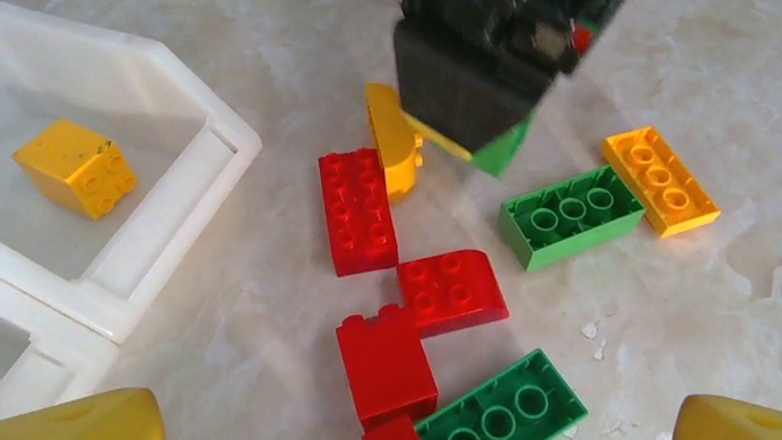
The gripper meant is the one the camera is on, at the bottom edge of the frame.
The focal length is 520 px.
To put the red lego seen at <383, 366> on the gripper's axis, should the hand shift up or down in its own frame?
Down

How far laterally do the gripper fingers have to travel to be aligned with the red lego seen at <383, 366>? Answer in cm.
Left: 1.3 centimeters

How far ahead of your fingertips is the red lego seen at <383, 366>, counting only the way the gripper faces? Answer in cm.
Around 8.9 centimeters

